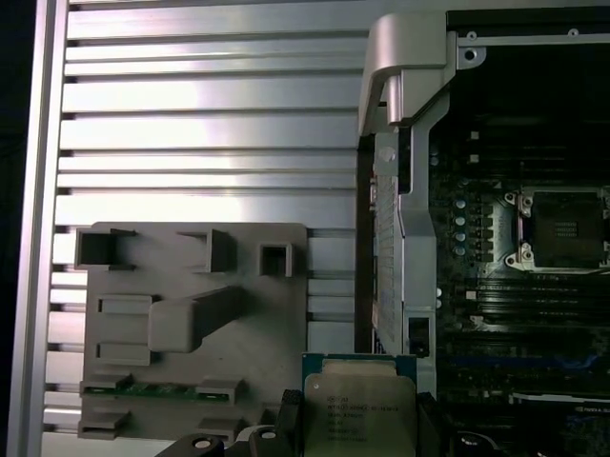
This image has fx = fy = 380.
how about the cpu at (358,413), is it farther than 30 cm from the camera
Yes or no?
no

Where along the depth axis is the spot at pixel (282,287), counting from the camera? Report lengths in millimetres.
about 353 mm

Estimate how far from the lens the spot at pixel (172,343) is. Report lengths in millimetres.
about 217 mm

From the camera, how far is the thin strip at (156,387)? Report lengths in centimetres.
about 34.5 cm

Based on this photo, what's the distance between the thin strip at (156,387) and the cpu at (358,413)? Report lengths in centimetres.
about 27.8 cm

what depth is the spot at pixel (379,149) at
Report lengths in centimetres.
about 20.5 cm

